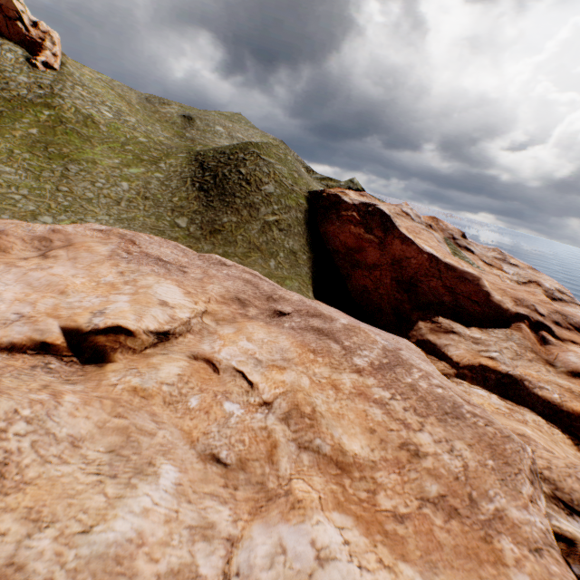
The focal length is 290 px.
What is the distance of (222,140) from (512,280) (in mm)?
54964

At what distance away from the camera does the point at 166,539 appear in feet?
27.0

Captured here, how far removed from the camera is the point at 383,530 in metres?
9.63

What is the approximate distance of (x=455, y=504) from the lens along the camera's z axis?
10328mm

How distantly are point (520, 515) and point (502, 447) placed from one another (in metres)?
2.58

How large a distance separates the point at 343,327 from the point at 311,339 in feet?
8.12

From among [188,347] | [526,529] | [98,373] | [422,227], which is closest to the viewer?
[526,529]

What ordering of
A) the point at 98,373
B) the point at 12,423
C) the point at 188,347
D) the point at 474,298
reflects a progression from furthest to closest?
the point at 474,298
the point at 188,347
the point at 98,373
the point at 12,423

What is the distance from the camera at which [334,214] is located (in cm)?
3366

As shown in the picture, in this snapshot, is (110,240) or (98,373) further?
(110,240)

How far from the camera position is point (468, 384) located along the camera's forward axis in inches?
862

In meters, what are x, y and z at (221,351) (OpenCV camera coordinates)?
(-3.74, 3.35, 15.86)

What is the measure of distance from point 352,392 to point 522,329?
2225 cm

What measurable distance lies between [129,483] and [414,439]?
1086 cm

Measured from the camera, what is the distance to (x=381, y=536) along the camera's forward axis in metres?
9.51

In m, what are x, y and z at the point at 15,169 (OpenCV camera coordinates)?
(-23.96, -10.57, 25.34)

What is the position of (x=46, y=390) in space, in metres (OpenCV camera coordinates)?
(-8.98, 3.70, 10.70)

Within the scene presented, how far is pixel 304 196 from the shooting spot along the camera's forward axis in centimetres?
3572

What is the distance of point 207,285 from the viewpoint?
64.7 ft

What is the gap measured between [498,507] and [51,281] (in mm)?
23110

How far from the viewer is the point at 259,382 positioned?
1427 centimetres

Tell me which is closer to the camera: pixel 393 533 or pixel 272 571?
pixel 272 571

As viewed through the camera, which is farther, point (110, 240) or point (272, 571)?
point (110, 240)
